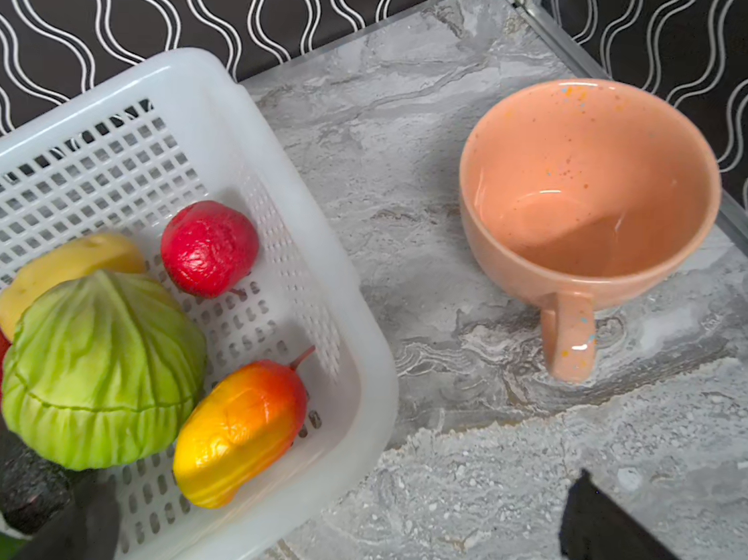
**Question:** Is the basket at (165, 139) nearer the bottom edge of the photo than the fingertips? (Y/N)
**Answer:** N

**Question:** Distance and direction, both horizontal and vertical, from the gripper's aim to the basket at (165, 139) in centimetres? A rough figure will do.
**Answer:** left by 12, up by 1

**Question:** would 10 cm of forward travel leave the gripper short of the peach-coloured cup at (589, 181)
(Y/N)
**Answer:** Y

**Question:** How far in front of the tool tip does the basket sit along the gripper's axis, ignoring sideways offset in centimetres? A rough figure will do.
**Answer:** 25

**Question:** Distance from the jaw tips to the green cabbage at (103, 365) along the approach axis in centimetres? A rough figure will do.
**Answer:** 10

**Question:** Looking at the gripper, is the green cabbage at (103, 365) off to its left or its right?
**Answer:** left

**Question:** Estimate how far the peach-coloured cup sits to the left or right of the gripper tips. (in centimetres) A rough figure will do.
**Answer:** right by 16

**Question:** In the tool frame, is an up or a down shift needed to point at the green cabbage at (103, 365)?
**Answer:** down

